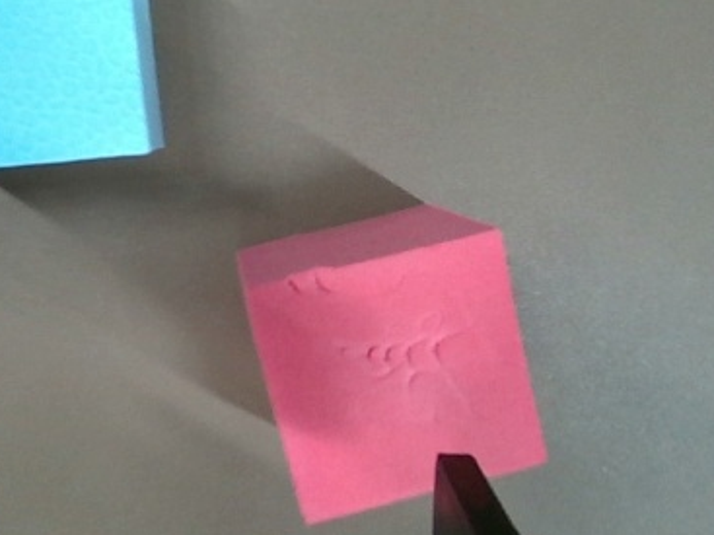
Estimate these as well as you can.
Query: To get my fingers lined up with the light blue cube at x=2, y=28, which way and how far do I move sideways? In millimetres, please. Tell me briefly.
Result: Around 45 millimeters left.
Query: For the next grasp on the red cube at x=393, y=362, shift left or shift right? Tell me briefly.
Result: Right, as far as I can tell.
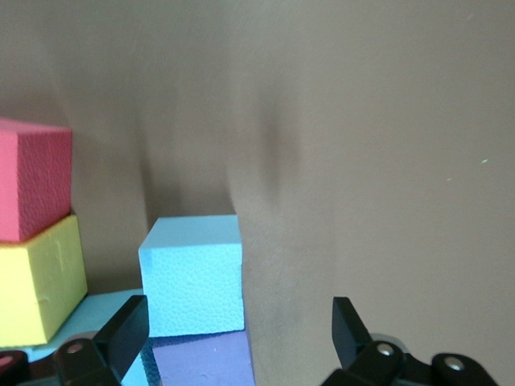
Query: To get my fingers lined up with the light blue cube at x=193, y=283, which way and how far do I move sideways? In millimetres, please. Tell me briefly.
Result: Around 27 millimeters left.
